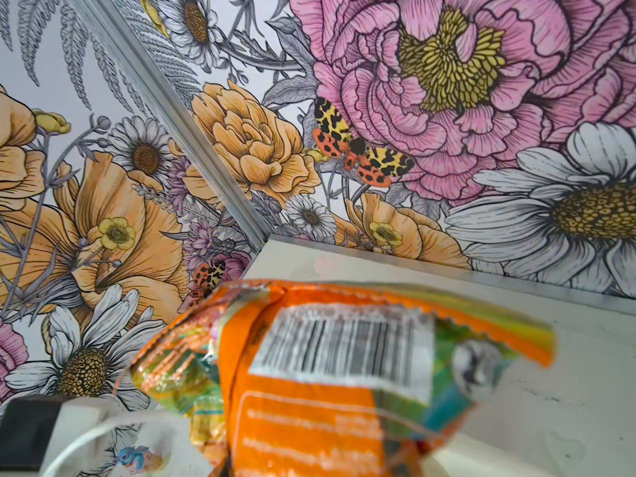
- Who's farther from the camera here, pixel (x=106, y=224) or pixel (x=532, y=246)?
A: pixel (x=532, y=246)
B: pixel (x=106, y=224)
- B
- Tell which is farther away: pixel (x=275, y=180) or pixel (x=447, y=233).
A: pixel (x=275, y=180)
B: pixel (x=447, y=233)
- A
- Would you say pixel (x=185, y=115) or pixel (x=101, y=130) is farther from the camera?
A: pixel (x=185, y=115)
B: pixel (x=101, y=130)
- A
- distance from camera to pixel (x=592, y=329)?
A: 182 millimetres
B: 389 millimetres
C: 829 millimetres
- B
